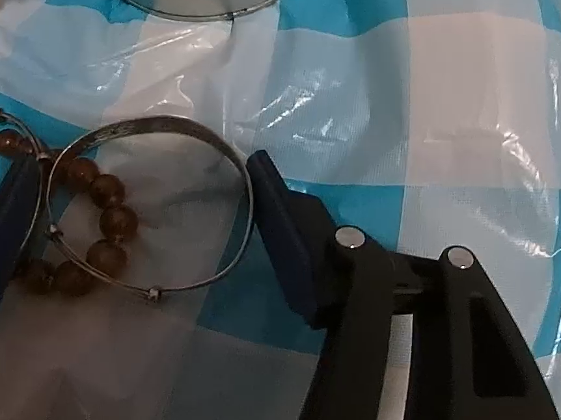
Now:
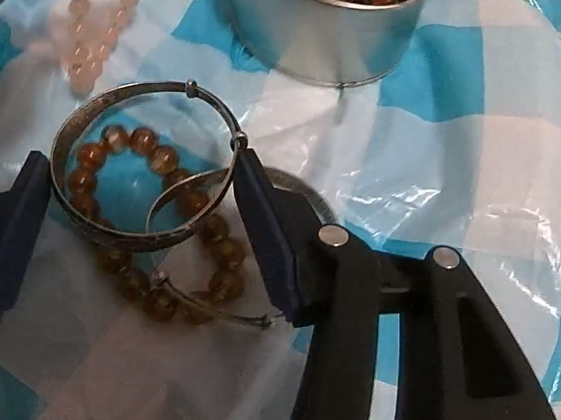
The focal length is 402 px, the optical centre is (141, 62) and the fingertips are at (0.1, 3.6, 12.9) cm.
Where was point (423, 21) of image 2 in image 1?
out of view
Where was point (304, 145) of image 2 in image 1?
[188, 93]
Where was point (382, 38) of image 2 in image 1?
out of view
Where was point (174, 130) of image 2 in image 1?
[48, 102]
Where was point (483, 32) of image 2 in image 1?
out of view
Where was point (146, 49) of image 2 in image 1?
[18, 25]
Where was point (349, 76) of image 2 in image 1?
[238, 3]
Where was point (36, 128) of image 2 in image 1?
out of view
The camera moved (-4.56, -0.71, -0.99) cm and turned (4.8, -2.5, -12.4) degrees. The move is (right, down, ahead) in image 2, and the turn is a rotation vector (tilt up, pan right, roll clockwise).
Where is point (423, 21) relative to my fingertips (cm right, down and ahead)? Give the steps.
In image 1: out of view, so can't triangulate
Estimated depth ≈ 16.9 cm
Right of the camera ≈ 14.5 cm
Down from the camera ≈ -2.1 cm
From the fingertips = (right, down, depth) - fingertips = (14.5, -2.1, 16.9) - (0.1, 3.6, 12.9) = (14.4, -5.7, 4.0) cm
If I closed now, would that point be between the fingertips? no
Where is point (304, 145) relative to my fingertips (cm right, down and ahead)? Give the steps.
In image 1: (188, 93)
Lens distortion: too large to triangulate
Estimated depth ≈ 14.7 cm
Right of the camera ≈ 6.4 cm
Down from the camera ≈ 3.3 cm
From the fingertips = (right, down, depth) - fingertips = (6.4, 3.3, 14.7) - (0.1, 3.6, 12.9) = (6.3, -0.3, 1.8) cm
If I closed now, would that point be between the fingertips? no
